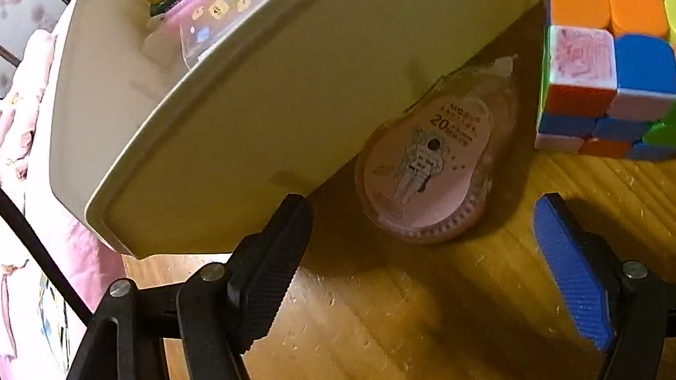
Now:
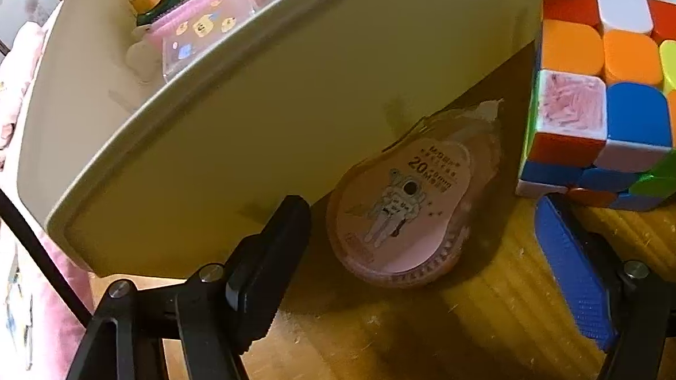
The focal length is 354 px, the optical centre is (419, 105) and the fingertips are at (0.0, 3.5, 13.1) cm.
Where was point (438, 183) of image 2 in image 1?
[460, 138]
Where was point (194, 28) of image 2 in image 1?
[210, 11]
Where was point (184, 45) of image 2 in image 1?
[202, 28]
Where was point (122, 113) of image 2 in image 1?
[147, 101]
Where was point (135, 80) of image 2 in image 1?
[155, 68]
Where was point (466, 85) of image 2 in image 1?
[481, 43]
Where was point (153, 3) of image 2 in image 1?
out of view
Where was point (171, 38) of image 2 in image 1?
[187, 23]
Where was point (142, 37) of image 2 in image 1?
[158, 26]
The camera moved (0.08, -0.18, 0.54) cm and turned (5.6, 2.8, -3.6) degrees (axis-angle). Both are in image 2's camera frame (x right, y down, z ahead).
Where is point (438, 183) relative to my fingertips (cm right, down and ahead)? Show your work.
In image 1: (460, 138)
Lens distortion: small
With the camera's turn undone = (460, 138) rotated by (-5.6, -2.8, 3.6) degrees = (440, 175)
Shift in y = 175 - 183 = -8 px, too small to triangulate
Depth by eye: about 11.4 cm
Right of the camera = (x - centre x) * depth / focal length = (438 - 419) * 11.4 / 354 = 0.6 cm
Down from the camera = (y - centre y) * depth / focal length = (183 - 105) * 11.4 / 354 = 2.5 cm
Offset = (right, down, depth) - fingertips = (0.6, 2.5, 11.4) - (0.0, 3.5, 13.1) = (0.6, -1.0, -1.7) cm
Is that point where the fingertips would close? maybe
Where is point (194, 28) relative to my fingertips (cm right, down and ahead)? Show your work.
In image 1: (210, 11)
Lens distortion: too large to triangulate
Depth by eye: about 16.3 cm
Right of the camera: about -12.4 cm
Down from the camera: about -4.3 cm
Offset = (right, down, depth) - fingertips = (-12.4, -4.3, 16.3) - (0.0, 3.5, 13.1) = (-12.4, -7.8, 3.2) cm
Is that point where the fingertips would close? no
